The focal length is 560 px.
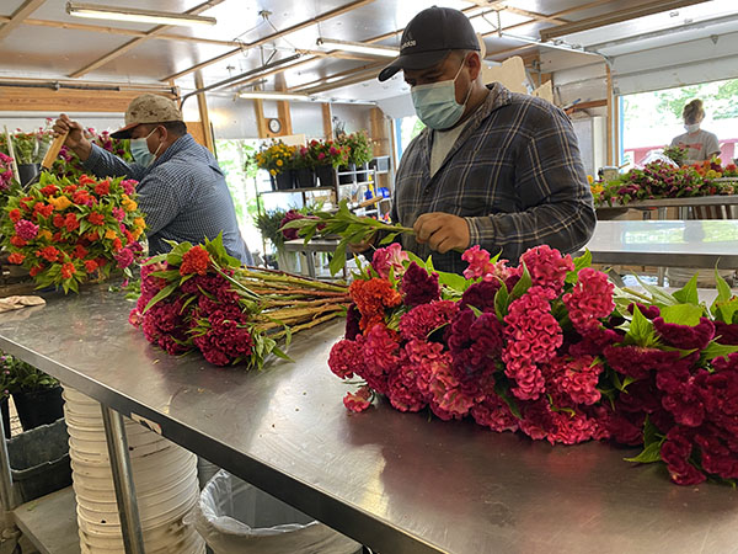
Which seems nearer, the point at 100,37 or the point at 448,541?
the point at 448,541

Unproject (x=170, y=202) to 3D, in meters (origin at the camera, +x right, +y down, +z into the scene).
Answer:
(-0.85, -0.32, 2.38)

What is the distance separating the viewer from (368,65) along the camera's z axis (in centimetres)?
1000

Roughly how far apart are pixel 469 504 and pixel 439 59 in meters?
1.27

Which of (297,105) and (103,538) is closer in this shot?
(103,538)

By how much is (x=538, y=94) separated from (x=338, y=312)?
2644 millimetres

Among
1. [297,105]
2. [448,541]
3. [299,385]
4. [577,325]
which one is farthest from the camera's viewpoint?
[297,105]

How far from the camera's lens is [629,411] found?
73cm

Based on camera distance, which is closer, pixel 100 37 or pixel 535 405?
pixel 535 405

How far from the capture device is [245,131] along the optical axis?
38.3 feet

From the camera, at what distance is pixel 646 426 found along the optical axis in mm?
711

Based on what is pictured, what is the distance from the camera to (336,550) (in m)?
1.38

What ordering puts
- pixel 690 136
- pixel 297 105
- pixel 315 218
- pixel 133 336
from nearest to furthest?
pixel 315 218, pixel 133 336, pixel 690 136, pixel 297 105

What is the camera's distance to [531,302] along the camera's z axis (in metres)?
0.75

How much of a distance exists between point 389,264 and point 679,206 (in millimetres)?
4438

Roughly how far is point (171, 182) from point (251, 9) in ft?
16.6

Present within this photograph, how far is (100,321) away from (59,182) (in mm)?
813

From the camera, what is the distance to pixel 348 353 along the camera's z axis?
96cm

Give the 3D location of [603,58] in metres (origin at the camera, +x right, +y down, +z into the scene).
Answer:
(4.29, -4.00, 10.17)

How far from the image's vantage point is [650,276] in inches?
220

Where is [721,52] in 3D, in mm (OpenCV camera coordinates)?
(5714, -3640, 9008)

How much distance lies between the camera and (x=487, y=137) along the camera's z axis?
161 centimetres

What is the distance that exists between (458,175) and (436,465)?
3.51 feet
